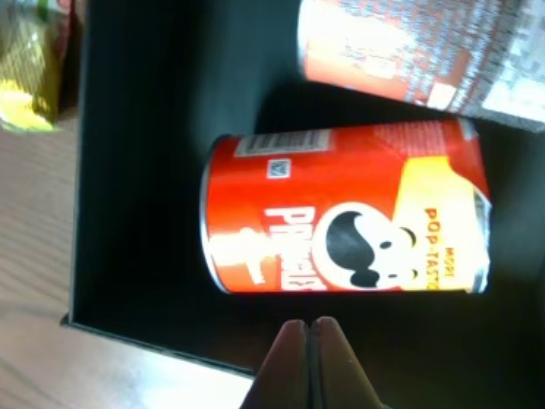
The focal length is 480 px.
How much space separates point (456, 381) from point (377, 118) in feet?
0.390

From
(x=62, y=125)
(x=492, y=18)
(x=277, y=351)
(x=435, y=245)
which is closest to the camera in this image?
(x=277, y=351)

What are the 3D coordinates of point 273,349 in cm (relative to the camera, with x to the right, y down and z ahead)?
(0.0, 2.5, 8.4)

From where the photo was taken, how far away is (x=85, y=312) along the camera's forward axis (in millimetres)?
203

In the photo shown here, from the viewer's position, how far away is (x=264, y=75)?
224 millimetres

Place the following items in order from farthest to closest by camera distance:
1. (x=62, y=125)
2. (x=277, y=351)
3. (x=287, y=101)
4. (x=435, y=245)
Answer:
(x=62, y=125), (x=287, y=101), (x=435, y=245), (x=277, y=351)

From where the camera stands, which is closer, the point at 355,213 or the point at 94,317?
the point at 355,213

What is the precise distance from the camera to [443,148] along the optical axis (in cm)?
16.1

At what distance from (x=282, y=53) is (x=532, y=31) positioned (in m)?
0.115

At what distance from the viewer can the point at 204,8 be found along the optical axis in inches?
8.70

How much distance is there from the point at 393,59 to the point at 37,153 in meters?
0.210

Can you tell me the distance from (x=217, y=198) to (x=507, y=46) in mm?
109

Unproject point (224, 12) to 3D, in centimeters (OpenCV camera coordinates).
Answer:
(-2.2, -9.0, 21.9)

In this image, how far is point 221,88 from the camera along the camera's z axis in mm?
231

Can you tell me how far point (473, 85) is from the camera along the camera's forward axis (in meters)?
0.145

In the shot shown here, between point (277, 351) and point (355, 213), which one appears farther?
point (355, 213)

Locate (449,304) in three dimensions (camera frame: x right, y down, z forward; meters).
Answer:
(0.090, 0.050, 0.237)

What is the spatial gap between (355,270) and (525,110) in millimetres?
79

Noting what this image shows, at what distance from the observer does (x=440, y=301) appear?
0.785 ft

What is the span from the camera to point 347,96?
8.61 inches

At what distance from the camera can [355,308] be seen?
0.764ft

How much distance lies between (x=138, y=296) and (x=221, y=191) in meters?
0.075

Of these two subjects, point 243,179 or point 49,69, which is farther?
point 49,69
